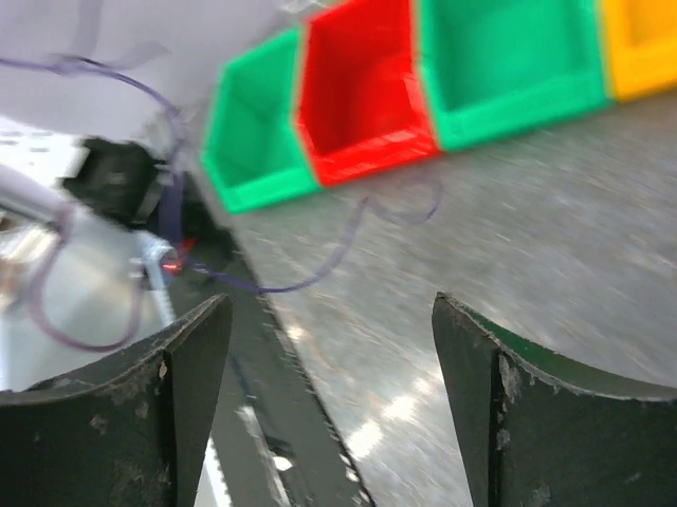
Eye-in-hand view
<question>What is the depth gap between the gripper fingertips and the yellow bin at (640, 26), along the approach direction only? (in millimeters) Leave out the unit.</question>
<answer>248</answer>
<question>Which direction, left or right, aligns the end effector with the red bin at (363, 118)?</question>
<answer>right</answer>
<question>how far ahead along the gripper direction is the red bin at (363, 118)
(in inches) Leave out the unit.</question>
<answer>12.2</answer>
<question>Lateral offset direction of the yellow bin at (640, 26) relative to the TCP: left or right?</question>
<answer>right</answer>
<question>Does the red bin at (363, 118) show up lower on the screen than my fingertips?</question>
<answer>no</answer>
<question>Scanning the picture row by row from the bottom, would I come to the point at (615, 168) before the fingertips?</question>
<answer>no</answer>
